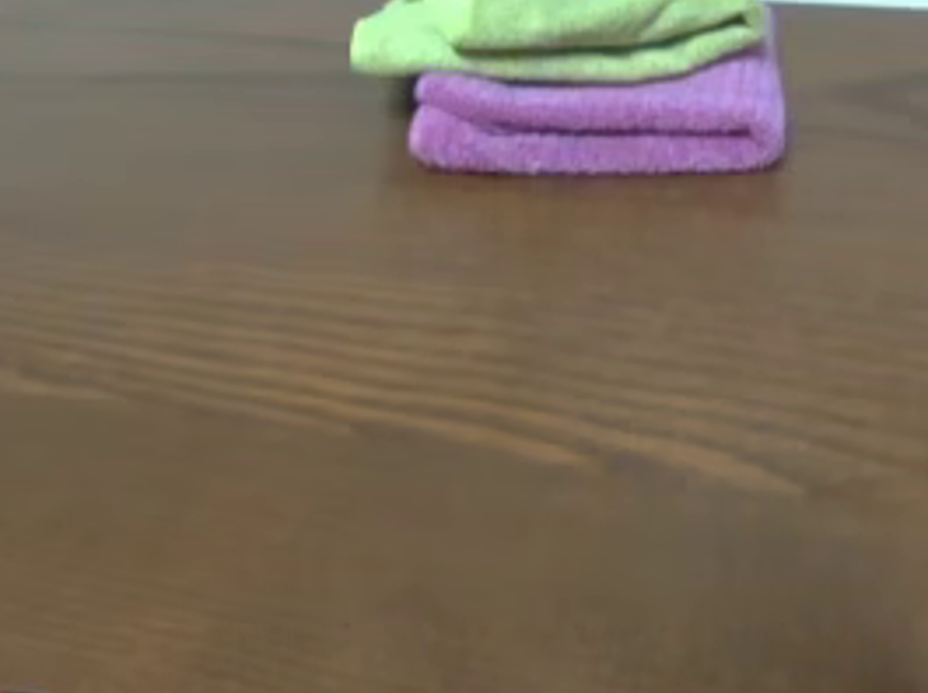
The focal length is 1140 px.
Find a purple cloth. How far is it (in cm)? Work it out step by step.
Position in the image: (695, 124)
Endpoints: (410, 136), (783, 104)
Apparent span = √((783 - 410)² + (136 - 104)²) = 374 px
Physical span ≈ 14.8 cm
Distance from the camera = focal length · physical span / apparent span = 1140 · 14.8 / 374 = 45.1 cm
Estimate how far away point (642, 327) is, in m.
0.38
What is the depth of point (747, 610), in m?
0.29
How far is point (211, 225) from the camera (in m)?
0.45
